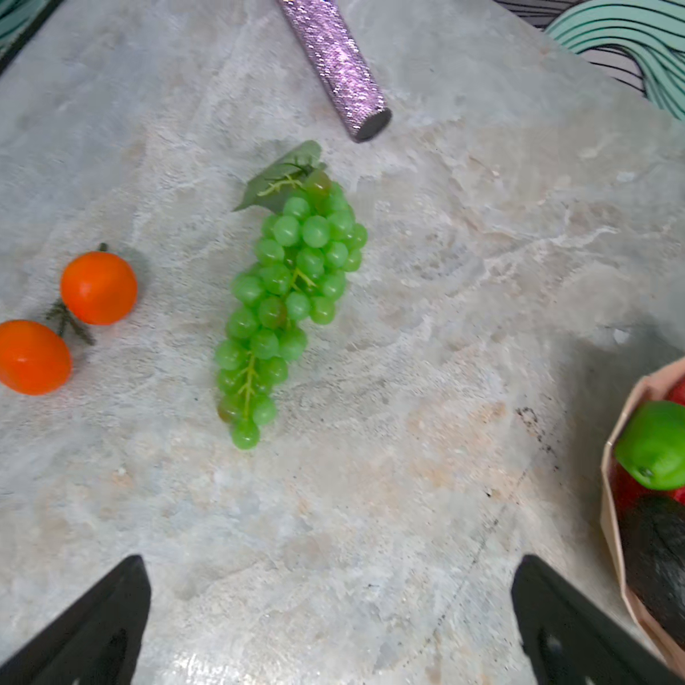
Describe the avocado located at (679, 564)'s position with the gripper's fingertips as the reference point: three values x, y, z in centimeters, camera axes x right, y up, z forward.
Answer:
(21.0, -6.8, 13.5)
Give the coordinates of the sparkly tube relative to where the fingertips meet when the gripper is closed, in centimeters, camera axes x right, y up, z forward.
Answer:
(-1.3, 30.0, 22.6)
